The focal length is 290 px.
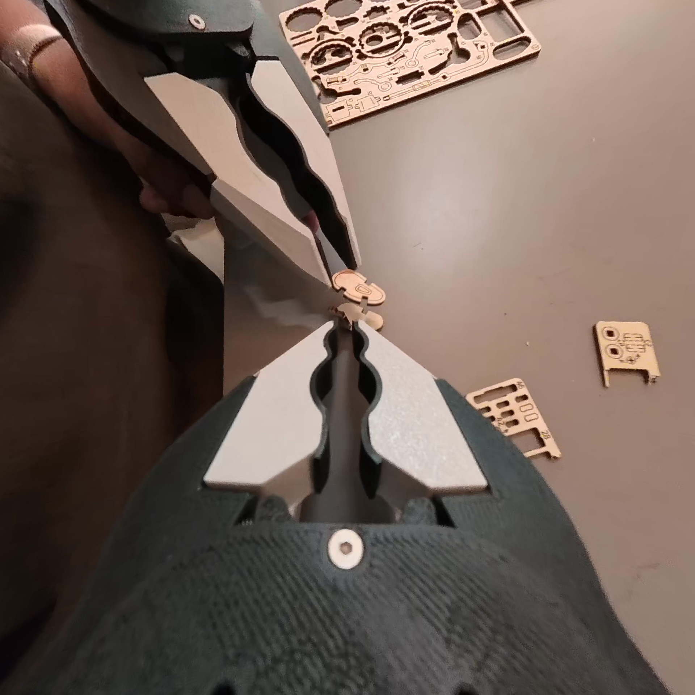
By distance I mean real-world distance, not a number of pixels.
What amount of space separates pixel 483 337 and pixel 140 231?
8.94 inches

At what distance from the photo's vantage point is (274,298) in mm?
179

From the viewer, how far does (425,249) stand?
17.5 centimetres

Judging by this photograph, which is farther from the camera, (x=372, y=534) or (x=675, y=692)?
(x=675, y=692)

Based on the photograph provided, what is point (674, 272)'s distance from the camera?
0.490 ft

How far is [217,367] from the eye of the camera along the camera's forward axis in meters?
0.178

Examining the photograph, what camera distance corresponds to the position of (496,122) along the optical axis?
196 millimetres

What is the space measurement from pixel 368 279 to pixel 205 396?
0.388 feet

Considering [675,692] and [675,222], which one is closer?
[675,692]

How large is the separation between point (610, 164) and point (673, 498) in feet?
0.594

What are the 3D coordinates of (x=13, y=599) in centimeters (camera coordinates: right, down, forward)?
(-14.0, 10.5, 12.2)

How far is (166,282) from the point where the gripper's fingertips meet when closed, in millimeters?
132

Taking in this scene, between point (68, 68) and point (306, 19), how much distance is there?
0.219 m

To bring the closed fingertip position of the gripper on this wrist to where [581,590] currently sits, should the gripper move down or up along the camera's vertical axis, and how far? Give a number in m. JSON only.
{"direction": "down", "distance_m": 0.055}

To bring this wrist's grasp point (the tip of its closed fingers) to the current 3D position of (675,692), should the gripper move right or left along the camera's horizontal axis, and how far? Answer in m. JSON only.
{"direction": "right", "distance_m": 0.116}

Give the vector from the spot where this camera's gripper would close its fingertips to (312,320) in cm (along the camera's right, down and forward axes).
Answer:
(-2.0, -0.1, 1.8)

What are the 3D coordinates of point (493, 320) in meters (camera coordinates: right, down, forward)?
(0.078, -0.015, 0.155)

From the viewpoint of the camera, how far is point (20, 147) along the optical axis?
5.90 inches

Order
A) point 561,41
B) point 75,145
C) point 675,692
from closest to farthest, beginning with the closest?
point 675,692
point 75,145
point 561,41

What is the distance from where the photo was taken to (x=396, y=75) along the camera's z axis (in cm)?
21.9

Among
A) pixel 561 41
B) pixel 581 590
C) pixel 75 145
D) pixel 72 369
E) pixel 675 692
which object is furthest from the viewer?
pixel 561 41

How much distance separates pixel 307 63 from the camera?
236 millimetres

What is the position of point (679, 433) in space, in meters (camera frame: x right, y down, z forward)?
(0.145, 0.038, 0.127)

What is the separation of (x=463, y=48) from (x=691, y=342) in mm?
247

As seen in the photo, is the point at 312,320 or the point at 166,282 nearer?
the point at 312,320

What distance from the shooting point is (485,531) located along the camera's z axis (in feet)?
0.184

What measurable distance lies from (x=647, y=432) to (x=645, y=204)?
12.7cm
